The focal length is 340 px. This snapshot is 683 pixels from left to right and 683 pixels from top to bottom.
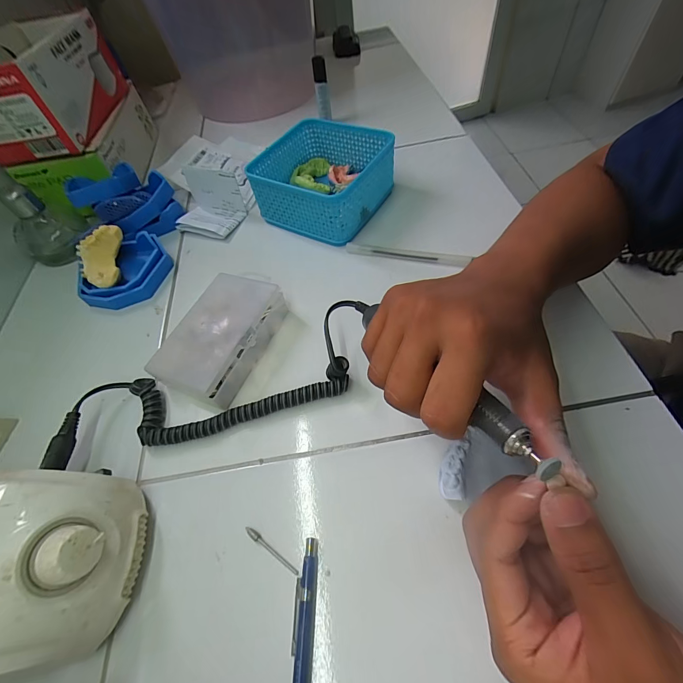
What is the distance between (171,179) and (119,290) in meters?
0.18

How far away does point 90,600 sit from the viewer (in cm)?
19.2

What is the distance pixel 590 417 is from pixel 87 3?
3.353ft

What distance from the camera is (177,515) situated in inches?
9.65

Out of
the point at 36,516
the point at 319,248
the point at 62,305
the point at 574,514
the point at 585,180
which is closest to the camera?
the point at 574,514

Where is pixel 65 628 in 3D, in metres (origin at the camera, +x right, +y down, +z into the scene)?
(-0.148, 0.154, 0.181)

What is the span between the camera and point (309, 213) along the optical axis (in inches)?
14.04

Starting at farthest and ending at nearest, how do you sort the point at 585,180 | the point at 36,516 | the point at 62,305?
1. the point at 62,305
2. the point at 585,180
3. the point at 36,516

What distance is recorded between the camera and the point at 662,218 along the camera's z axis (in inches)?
10.40

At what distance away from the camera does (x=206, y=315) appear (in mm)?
297

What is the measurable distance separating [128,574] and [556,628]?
23.5 centimetres

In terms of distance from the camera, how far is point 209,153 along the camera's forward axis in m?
0.47

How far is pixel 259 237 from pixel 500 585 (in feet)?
1.28

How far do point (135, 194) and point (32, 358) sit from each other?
0.819 ft

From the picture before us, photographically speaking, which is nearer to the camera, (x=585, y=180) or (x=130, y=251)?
(x=585, y=180)

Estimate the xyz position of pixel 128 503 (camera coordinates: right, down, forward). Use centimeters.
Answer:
(-14.4, 10.9, 22.8)

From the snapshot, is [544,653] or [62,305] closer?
[544,653]

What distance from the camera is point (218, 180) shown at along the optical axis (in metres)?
0.40

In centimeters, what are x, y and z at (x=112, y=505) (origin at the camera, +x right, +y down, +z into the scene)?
(-14.8, 10.6, 21.8)

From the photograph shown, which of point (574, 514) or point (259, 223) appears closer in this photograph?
point (574, 514)

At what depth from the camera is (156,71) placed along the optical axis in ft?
2.28

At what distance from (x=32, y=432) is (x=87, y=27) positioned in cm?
51.3

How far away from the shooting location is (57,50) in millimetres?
367
